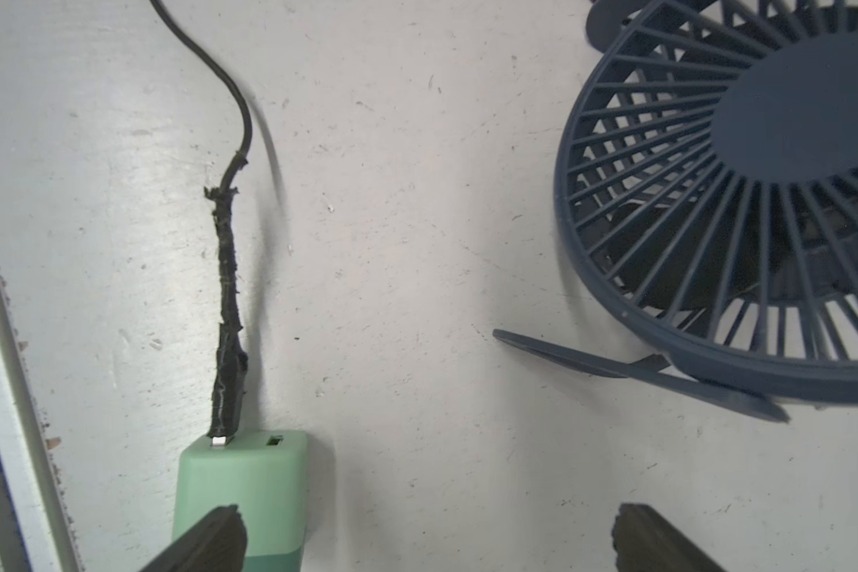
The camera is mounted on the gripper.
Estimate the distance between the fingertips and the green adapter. About 2.5 inches.
